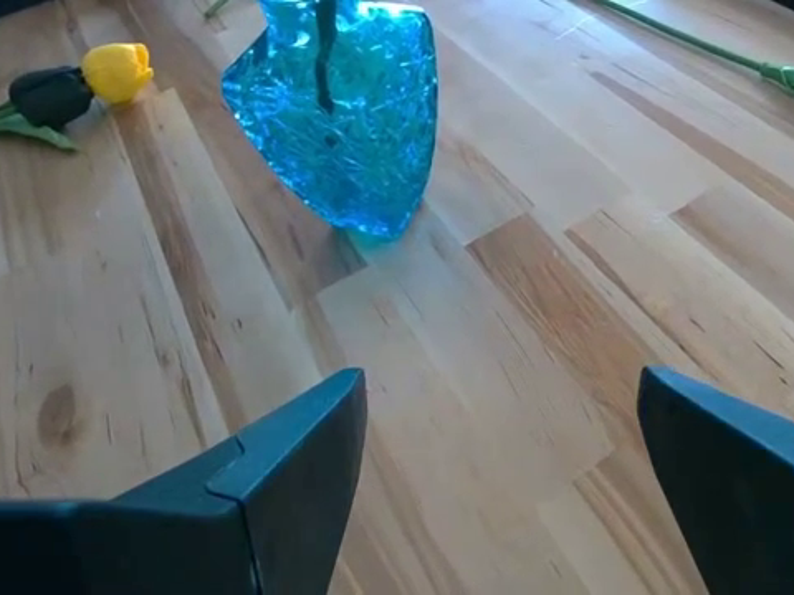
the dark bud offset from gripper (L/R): Left by 275 mm.
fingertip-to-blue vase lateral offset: Left by 56 mm.
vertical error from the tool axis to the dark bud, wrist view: Up by 57 mm.
